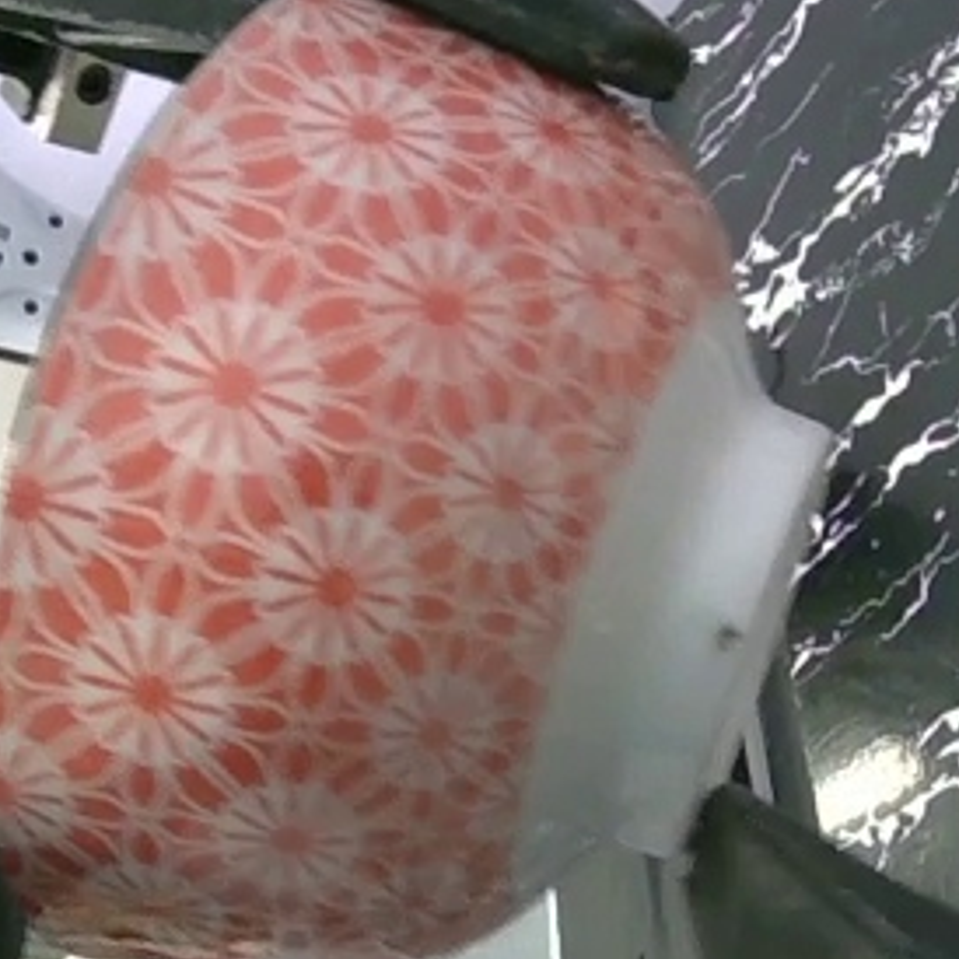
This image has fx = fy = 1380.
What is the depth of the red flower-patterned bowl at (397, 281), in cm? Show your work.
Real size ≈ 4.9 cm
Edge pixels: (14, 434), (605, 527)
Apparent size = √((605 - 14)² + (527 - 434)²) = 598 px
Distance from the camera = focal length × real size / apparent size = 1380 × 4.9 / 598 = 11.3 cm
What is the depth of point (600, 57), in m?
0.127
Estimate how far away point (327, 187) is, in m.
0.112
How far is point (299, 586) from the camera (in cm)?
10.8
